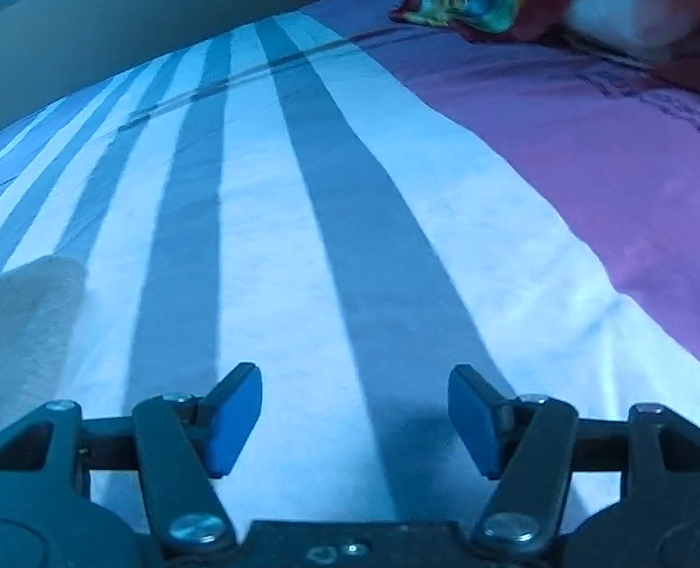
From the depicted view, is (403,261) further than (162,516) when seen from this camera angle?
Yes

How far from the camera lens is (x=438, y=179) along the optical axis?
29.2 centimetres

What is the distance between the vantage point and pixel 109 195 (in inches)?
16.33

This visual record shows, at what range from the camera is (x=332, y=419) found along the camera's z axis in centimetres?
17.9

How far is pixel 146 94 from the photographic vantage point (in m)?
0.737

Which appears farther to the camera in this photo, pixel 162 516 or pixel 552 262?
pixel 552 262

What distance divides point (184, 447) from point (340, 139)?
324mm

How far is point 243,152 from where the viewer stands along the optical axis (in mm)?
403

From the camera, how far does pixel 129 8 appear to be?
160.7 cm

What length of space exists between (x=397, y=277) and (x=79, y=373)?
0.157 meters

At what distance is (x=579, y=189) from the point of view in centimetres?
25.3

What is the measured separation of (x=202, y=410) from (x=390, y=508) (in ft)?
0.235

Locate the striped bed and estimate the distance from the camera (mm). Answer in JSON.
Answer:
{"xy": [299, 229], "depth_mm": 286}

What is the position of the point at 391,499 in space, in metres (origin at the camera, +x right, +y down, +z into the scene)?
(0.012, 0.063, 0.148)

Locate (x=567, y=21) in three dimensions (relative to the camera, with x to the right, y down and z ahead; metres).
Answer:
(0.200, -0.238, 0.420)

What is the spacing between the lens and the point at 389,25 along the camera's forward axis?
2.310 feet

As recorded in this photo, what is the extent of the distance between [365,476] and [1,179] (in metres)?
0.684

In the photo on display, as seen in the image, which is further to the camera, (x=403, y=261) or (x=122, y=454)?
(x=403, y=261)
